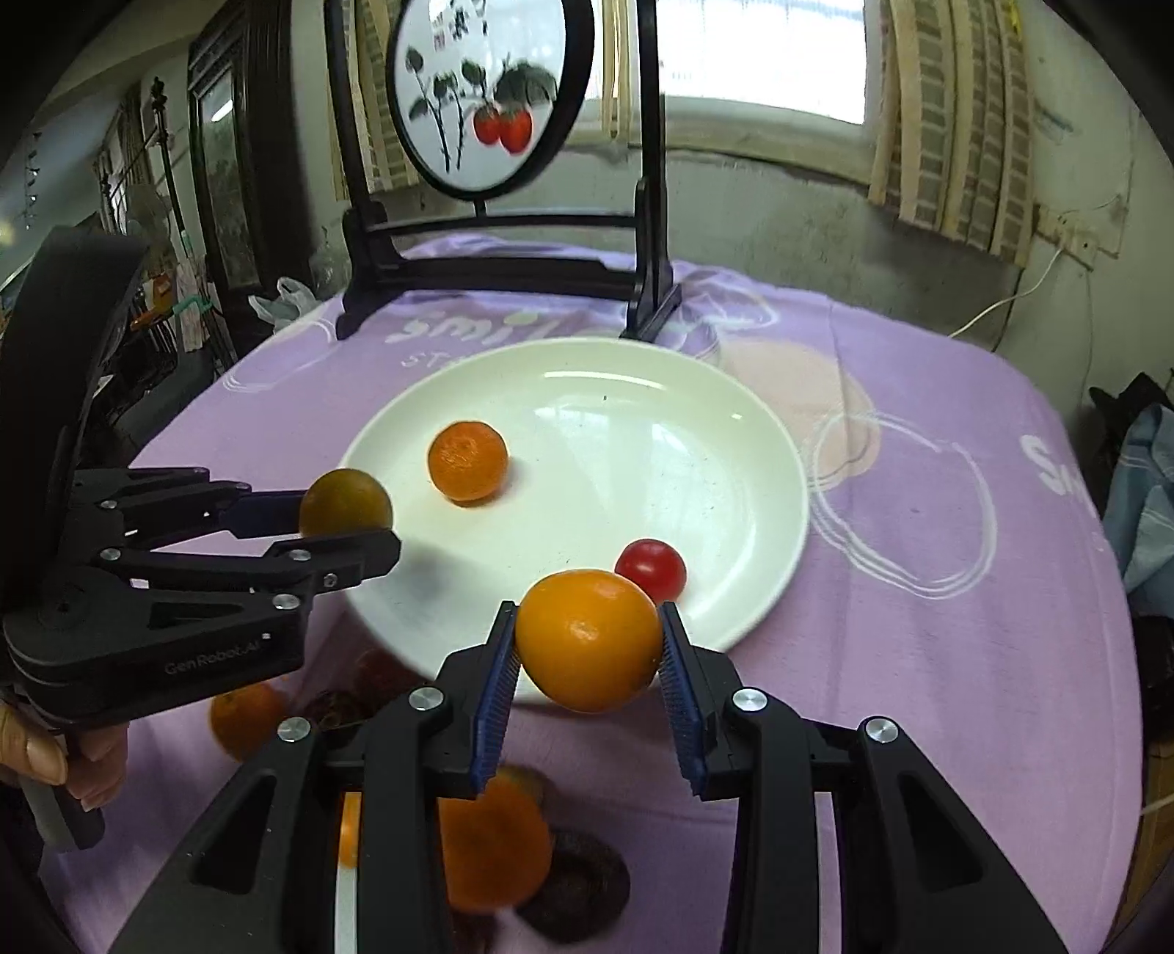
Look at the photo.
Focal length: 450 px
If the smooth orange fruit at [585, 627] were picked up and set down at the purple cloth at [955, 597], which way would it have moved across the image: left or right?
right

Does moving the purple cloth at [955, 597] to where the smooth orange fruit at [585, 627] is mean moving it farther from the camera or closer to the camera?
closer

Check this for me: is the smooth orange fruit at [585, 627] wider than 3 in? Answer yes or no.
no

